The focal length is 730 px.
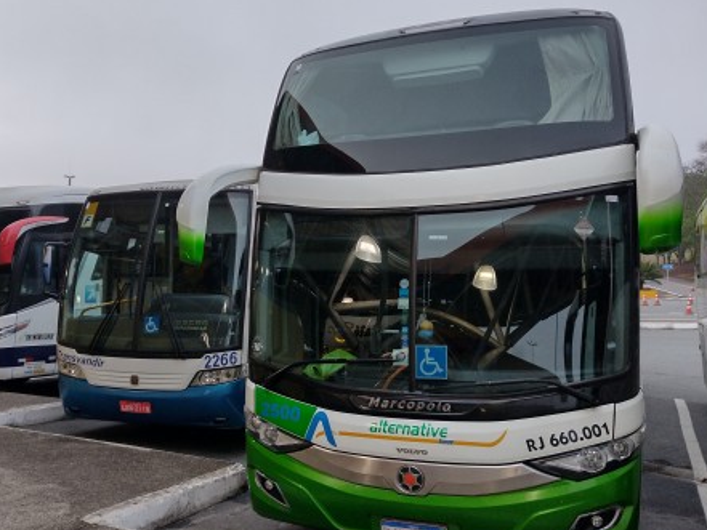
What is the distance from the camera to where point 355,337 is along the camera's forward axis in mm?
4480

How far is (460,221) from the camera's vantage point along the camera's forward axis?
14.3ft

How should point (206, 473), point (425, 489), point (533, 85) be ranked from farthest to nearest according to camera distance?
point (206, 473) > point (533, 85) > point (425, 489)

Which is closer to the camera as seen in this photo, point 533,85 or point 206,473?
point 533,85

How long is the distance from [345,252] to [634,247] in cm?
166

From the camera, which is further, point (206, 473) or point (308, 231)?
point (206, 473)

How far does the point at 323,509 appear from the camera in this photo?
427 cm

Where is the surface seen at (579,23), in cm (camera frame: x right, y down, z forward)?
(149, -160, 498)

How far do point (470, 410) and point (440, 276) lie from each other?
0.81 metres

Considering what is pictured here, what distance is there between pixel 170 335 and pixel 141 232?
129cm

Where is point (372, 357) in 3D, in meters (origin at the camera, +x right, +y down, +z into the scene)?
(0.11, 0.56, 4.39)

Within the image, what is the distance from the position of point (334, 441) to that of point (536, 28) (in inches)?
119

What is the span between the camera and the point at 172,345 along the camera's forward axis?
24.3ft

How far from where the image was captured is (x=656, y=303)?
41307 mm

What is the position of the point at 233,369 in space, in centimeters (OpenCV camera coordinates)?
(-124, 108, 742)

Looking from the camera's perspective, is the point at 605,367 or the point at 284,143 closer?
the point at 605,367

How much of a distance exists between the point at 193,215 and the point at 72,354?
3.81m

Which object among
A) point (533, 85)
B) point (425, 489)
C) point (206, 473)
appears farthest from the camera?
point (206, 473)

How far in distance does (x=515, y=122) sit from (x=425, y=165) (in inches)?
25.2

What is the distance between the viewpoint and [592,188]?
14.0ft

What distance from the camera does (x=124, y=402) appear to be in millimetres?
7417

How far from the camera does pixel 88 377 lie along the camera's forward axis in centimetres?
764

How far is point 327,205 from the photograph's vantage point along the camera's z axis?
4632 millimetres
